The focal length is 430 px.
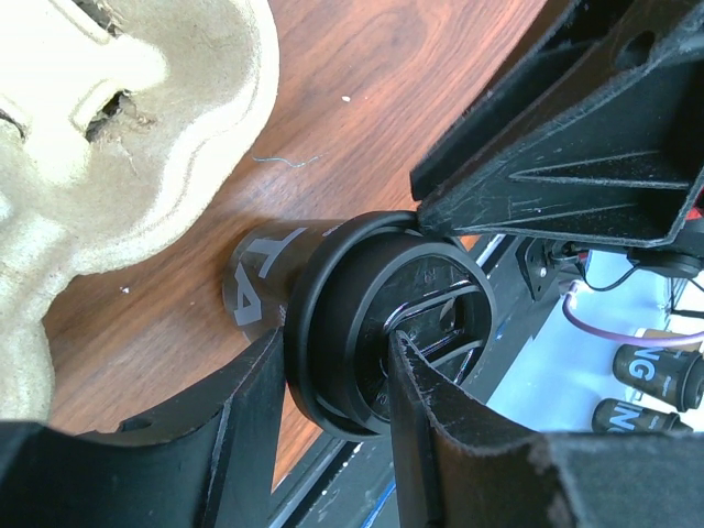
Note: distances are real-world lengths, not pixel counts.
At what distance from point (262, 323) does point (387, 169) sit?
0.474 ft

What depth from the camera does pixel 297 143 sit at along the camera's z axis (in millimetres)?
226

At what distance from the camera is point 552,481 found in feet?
0.106

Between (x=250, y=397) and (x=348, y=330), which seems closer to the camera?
(x=250, y=397)

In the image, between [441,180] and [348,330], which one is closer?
[348,330]

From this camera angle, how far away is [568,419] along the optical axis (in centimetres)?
58.1

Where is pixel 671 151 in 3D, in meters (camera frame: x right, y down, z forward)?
(0.093, -0.035, 0.127)

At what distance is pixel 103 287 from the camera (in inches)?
6.98

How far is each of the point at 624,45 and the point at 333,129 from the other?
0.522 feet

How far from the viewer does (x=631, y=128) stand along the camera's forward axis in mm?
125

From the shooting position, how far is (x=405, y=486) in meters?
0.088

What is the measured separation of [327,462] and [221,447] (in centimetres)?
24.3

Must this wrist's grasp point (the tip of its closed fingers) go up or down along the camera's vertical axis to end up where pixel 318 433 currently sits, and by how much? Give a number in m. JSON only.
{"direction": "down", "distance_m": 0.084}

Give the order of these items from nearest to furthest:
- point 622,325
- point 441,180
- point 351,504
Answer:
point 441,180
point 351,504
point 622,325

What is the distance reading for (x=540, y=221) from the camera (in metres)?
0.151

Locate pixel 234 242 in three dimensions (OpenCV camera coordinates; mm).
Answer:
(-62, -12, 213)

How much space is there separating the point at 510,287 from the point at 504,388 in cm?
10.8

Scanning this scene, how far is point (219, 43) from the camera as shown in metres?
0.134

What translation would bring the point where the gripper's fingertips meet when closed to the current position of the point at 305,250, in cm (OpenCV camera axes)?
(-1.1, -3.1, 0.8)

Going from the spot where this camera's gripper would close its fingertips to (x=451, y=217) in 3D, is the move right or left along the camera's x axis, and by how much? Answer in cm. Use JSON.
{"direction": "right", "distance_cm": 4.0}

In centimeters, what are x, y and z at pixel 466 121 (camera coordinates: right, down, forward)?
(3.7, -5.1, 14.8)

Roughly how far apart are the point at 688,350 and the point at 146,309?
729 millimetres

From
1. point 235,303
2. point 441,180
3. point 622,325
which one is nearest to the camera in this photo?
point 441,180

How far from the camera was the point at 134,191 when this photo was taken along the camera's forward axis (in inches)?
4.88

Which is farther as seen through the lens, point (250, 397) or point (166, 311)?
point (166, 311)

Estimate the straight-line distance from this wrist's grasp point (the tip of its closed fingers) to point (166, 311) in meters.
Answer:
0.094
